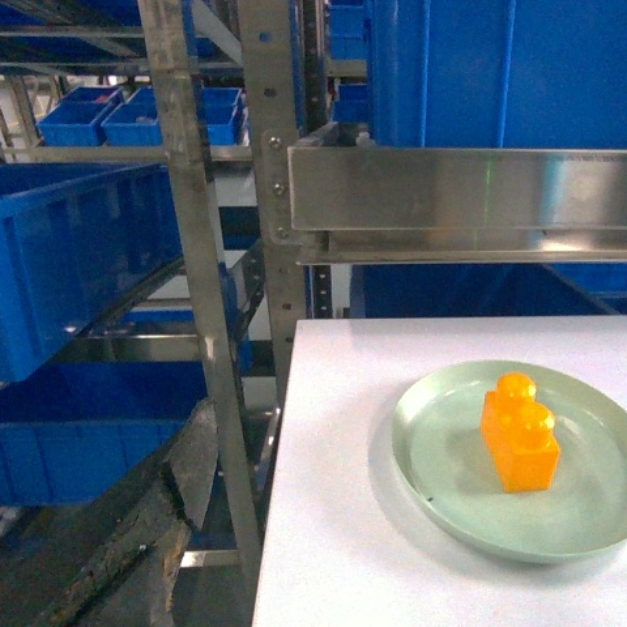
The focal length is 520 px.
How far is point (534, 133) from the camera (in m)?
0.435
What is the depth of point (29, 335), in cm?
50.2
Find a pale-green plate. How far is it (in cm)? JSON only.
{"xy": [423, 459], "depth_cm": 35.6}
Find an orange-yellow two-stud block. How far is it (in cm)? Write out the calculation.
Position in the image: (520, 431)
Endpoints: (511, 373), (527, 491)
Span in pixels = sqrt((527 - 511)^2 + (491 - 373)^2) = 119 px
Real span: about 7.8 cm
Depth = focal length * real span / span in pixels = 520 * 7.8 / 119 = 34.1 cm
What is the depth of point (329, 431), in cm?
38.3
